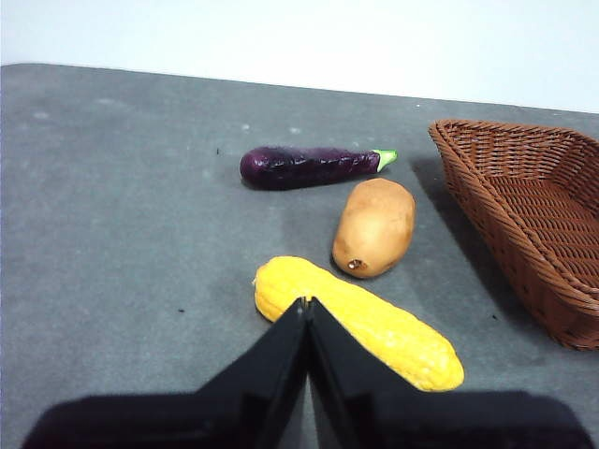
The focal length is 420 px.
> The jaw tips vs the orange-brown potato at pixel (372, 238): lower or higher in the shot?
lower
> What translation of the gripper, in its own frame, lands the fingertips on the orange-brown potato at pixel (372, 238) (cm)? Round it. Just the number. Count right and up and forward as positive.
(5, -4, 16)
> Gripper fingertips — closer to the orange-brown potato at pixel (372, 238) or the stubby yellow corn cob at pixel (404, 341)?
stubby yellow corn cob
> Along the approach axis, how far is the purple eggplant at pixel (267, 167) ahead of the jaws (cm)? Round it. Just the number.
27
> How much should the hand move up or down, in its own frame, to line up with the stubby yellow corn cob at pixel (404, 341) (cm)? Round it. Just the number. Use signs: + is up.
-7
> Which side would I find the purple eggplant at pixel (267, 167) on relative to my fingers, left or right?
left
